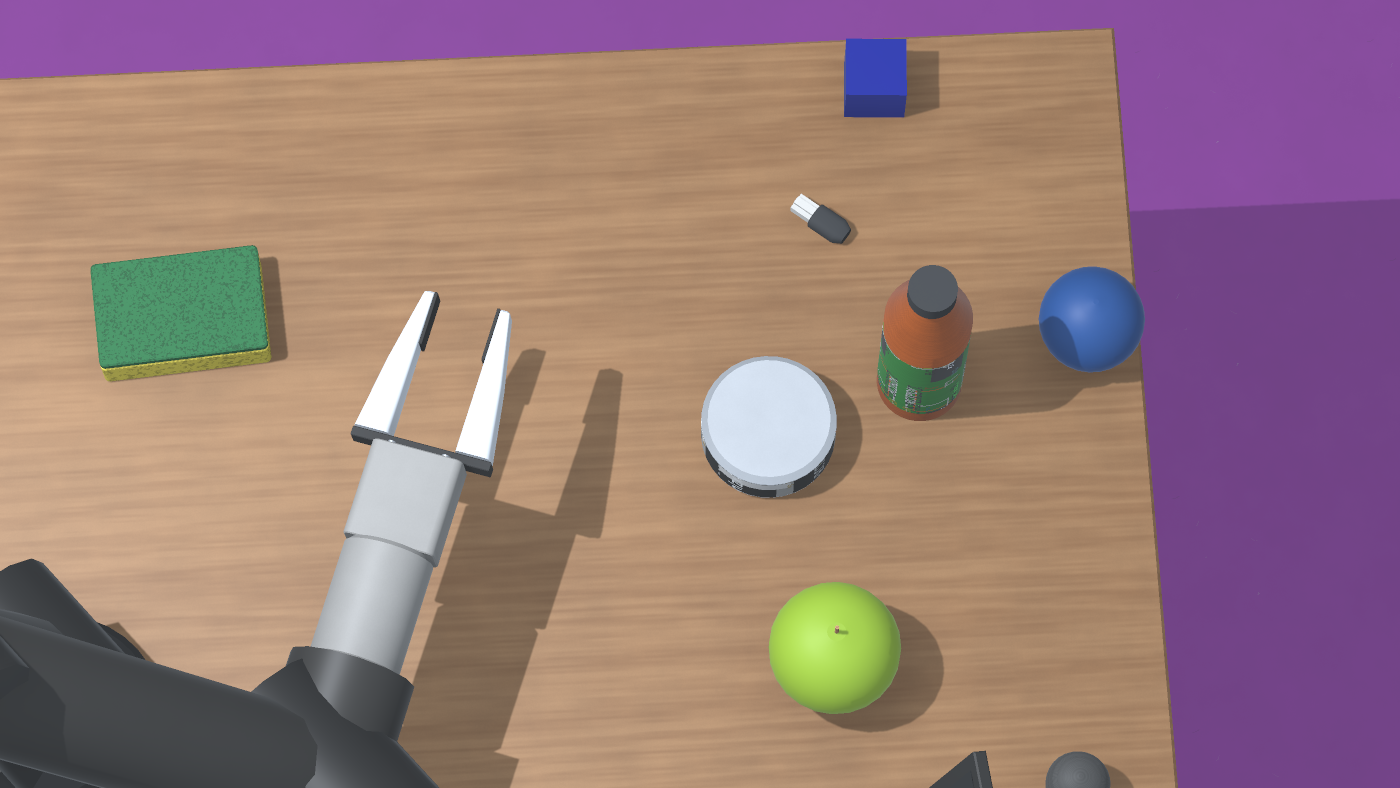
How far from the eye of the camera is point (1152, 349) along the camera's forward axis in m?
3.730

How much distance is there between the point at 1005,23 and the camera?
3.817 m

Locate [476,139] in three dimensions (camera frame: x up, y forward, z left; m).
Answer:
(0.164, 3.056, 0.144)

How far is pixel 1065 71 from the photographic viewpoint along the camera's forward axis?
3.072m

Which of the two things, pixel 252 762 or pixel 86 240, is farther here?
pixel 86 240

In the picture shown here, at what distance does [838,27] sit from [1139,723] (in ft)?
3.365

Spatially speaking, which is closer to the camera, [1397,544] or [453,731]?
[453,731]

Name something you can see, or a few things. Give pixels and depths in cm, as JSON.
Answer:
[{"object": "sponge", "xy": [180, 313], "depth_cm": 298.4}, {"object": "plug", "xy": [821, 219], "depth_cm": 302.5}]

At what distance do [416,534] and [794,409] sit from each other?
27.9 centimetres

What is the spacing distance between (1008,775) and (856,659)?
13.1cm

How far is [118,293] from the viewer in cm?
298.8

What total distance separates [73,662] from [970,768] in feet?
1.698

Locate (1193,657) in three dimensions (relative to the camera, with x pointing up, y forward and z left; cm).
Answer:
(-20.3, 365.1, -38.1)

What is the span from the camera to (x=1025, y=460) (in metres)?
2.989

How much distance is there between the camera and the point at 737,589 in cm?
296.1

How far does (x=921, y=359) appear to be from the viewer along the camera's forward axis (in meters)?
2.883

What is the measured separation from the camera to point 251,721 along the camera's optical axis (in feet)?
8.922

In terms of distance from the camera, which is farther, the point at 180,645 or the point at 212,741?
the point at 180,645
